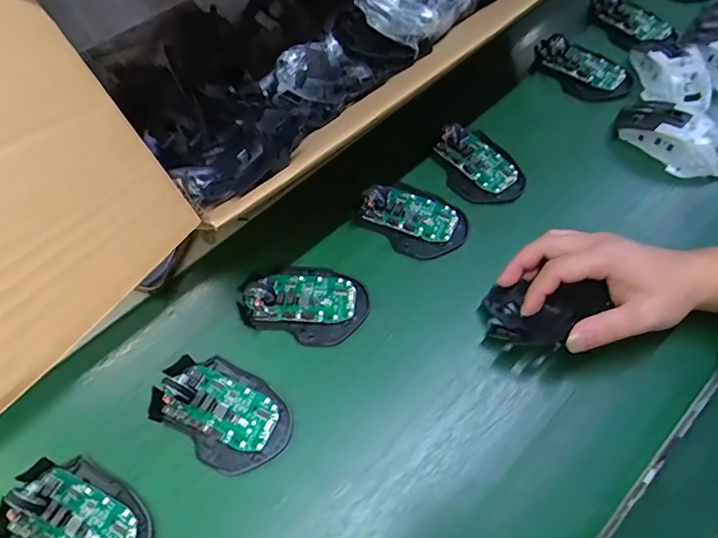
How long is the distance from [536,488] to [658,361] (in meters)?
0.145

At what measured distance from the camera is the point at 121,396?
40.4 centimetres

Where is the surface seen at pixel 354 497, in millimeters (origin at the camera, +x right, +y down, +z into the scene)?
(-4, 171, 357)

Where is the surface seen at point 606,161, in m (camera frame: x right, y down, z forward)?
(0.262, -0.114, 0.506)

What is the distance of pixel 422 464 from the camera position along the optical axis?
1.204ft

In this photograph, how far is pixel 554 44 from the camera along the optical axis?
0.560 meters

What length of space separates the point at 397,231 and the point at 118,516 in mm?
326

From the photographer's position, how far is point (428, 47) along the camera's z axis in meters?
0.465

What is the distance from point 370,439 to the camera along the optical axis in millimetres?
379

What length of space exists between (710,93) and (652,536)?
447 millimetres

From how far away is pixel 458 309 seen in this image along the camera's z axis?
1.448 feet

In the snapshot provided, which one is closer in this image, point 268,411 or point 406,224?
point 268,411

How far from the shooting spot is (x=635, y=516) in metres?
0.344

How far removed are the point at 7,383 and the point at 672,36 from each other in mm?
692

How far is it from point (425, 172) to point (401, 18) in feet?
0.481

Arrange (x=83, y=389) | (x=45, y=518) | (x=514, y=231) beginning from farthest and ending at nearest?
(x=514, y=231), (x=83, y=389), (x=45, y=518)

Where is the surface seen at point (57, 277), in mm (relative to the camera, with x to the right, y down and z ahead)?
(-140, 4, 222)

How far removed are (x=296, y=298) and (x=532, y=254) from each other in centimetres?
20.9

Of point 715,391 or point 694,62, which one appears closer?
point 715,391

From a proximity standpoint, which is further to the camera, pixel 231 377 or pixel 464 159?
pixel 464 159

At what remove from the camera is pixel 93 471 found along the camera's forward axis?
373 millimetres

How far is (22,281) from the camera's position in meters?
0.207

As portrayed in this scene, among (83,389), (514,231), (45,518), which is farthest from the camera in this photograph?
(514,231)
